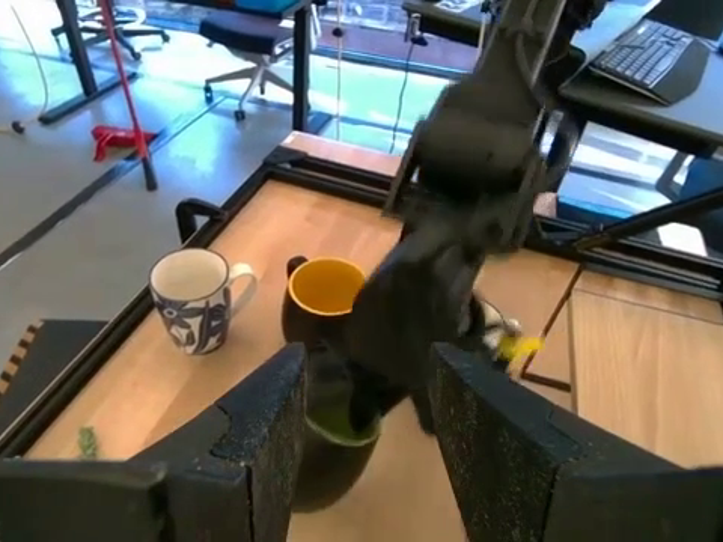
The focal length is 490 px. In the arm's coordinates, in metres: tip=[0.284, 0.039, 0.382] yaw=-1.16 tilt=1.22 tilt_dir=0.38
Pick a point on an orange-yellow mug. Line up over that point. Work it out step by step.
Orange-yellow mug: at (324, 294)
Spot straight below the gripper: below the image
Offset right in the image ≈ 0.015 m
Offset up in the image ≈ 0.336 m
Image right, in the arm's axes = (cos(yaw), sin(yaw)) = (cos(-1.16), sin(-1.16)) = (0.399, -0.917)
Image up, in the arm's axes = (-sin(yaw), cos(yaw)) = (0.917, 0.399)
Move = offset right · image right + offset up · image up = 0.015 · (0.399, -0.917) + 0.336 · (0.917, 0.399) = (0.314, 0.120) m
Goal = tip + move = (0.284, 0.039) + (0.314, 0.120) = (0.598, 0.159) m
Distance to move = √(0.314² + 0.120²) = 0.336 m
Already lined up (within 0.02 m)? 0.336 ≥ 0.02, so no
